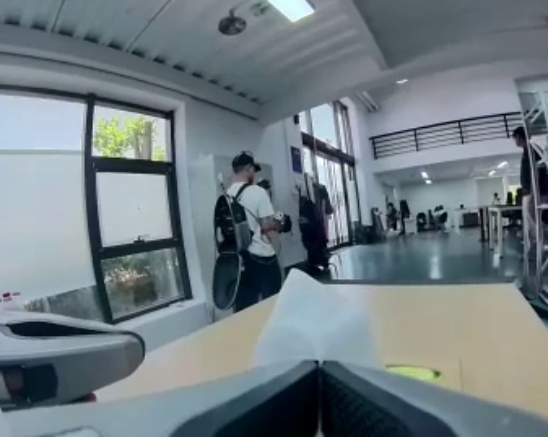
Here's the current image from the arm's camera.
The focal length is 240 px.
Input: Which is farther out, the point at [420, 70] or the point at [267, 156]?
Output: That would be the point at [267, 156].
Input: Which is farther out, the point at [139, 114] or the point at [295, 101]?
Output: That would be the point at [295, 101].
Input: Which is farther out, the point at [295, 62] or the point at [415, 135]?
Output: That would be the point at [415, 135].
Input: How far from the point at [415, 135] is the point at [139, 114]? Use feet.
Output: I get 14.1 ft.
